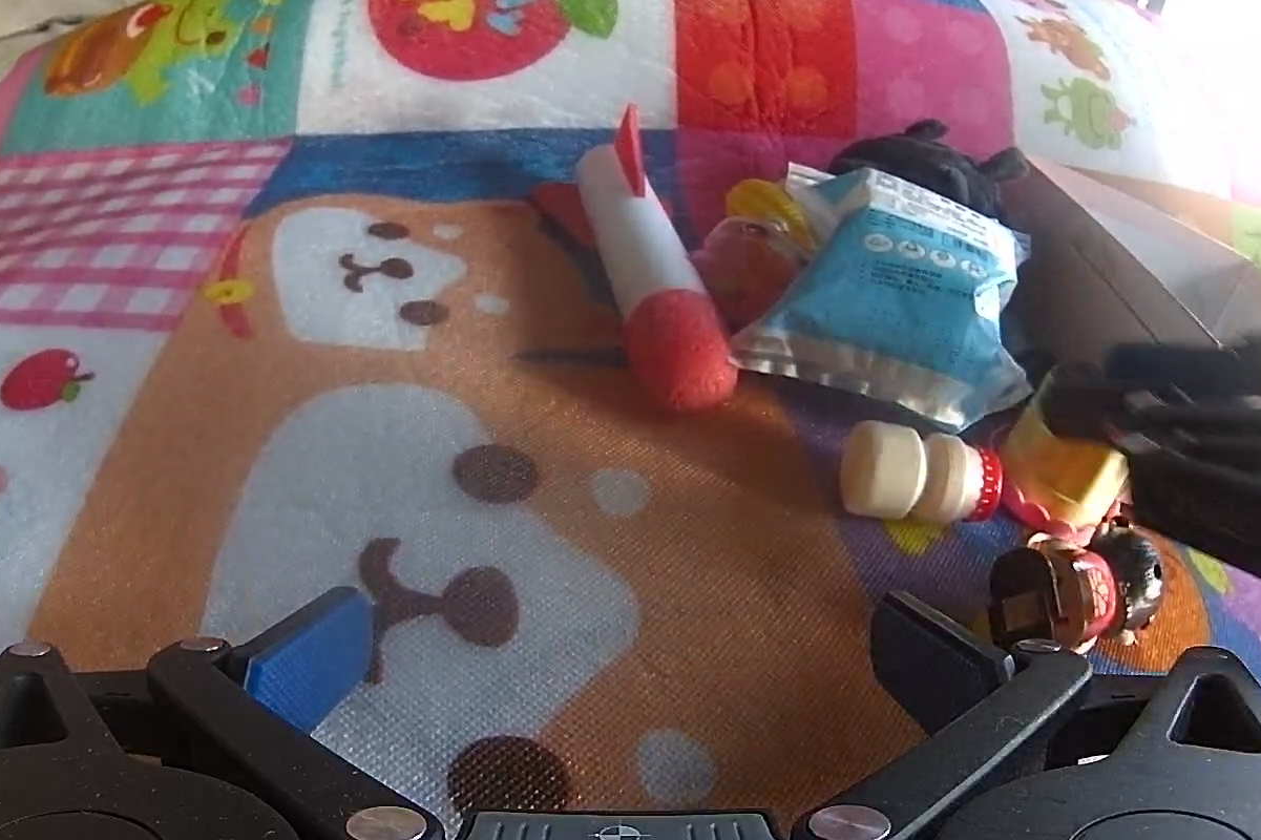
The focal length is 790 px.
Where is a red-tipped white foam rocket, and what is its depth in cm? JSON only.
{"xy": [651, 270], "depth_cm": 25.2}
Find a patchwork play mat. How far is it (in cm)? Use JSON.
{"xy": [122, 449], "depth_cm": 17.7}
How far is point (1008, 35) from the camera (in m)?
0.39
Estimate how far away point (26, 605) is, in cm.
13.2
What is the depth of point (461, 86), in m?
0.38
